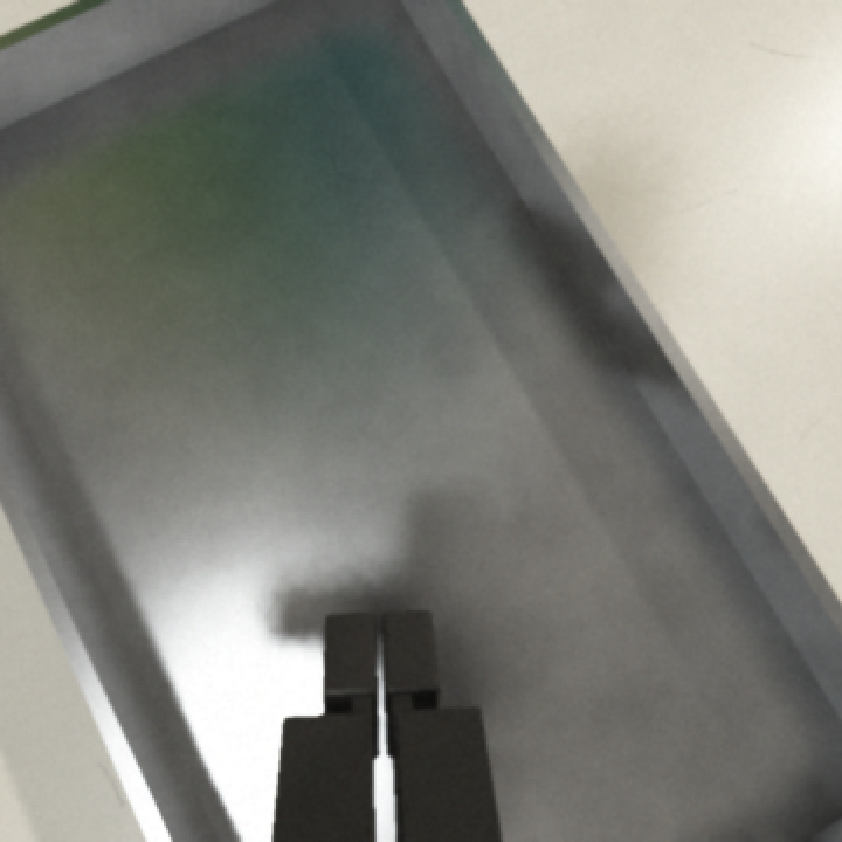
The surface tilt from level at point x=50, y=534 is 90°.
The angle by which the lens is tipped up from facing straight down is 10°.
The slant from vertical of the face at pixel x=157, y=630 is 90°.
